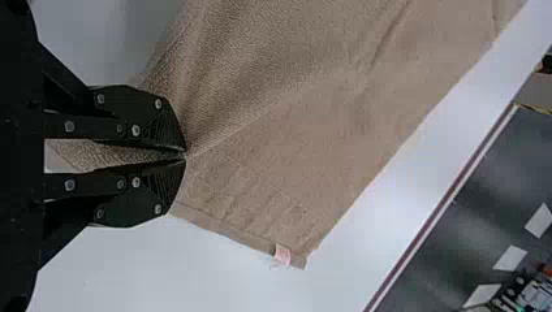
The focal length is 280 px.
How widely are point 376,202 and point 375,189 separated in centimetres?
2.7

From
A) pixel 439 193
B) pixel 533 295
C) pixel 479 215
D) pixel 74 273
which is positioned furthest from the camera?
pixel 533 295

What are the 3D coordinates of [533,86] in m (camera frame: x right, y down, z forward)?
(1.851, -0.501, 2.052)

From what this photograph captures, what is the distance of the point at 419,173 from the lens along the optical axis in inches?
18.05

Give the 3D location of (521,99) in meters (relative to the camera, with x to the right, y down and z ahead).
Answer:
(1.995, -0.458, 2.316)

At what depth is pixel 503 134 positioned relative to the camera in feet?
8.84

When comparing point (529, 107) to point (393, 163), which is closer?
point (393, 163)

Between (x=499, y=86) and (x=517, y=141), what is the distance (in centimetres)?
332.3

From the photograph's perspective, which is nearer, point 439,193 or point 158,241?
point 158,241

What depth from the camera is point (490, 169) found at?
294.8 centimetres

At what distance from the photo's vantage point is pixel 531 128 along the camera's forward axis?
9.955 feet

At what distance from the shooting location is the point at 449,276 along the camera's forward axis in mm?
3991

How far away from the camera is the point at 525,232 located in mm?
5444

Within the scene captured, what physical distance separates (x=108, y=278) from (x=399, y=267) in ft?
10.01

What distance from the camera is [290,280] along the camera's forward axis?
39.9 centimetres

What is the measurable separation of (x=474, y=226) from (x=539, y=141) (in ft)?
4.21

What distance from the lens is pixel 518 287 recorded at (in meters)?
7.22

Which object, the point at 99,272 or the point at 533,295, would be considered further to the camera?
the point at 533,295

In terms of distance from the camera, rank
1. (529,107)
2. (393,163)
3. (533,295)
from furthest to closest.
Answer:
1. (533,295)
2. (529,107)
3. (393,163)

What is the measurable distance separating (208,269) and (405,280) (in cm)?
336.6

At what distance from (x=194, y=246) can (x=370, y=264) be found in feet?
1.13

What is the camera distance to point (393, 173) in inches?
16.71

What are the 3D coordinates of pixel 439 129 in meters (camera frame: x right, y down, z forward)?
(0.247, -0.039, 0.436)
